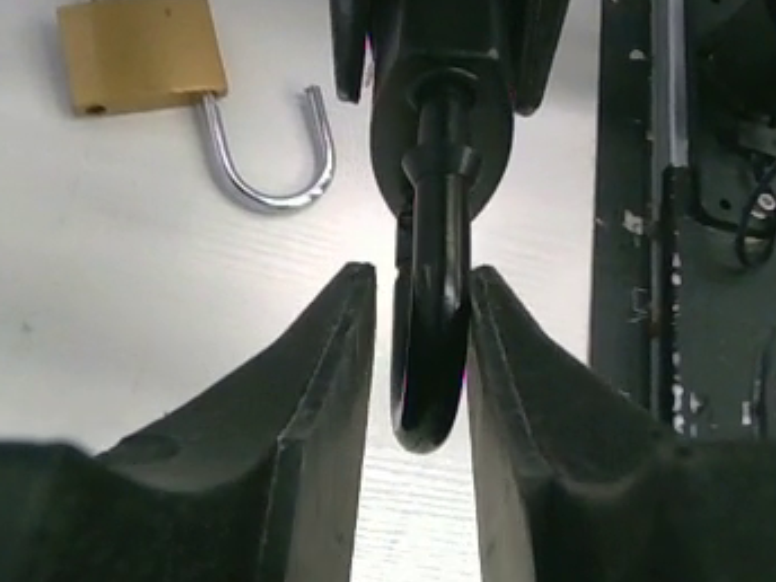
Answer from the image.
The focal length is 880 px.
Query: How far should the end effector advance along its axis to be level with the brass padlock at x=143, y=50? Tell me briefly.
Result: Around 207mm to go.
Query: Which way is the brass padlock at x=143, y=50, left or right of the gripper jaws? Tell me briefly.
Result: Left, judging by the image.
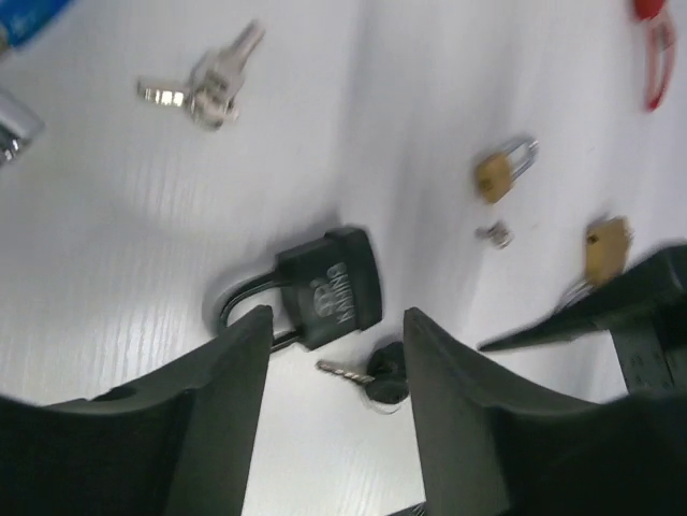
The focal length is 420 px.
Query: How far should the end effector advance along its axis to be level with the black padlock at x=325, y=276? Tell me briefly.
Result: Around 46mm to go.
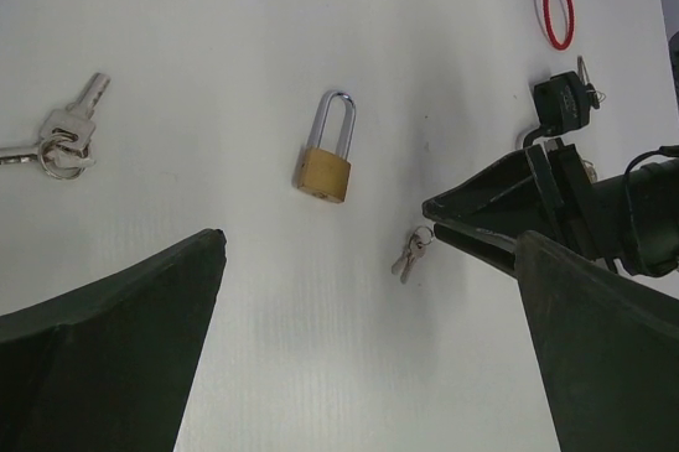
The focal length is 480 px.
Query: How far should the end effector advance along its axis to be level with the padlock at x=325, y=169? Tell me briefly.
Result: Around 108mm to go.
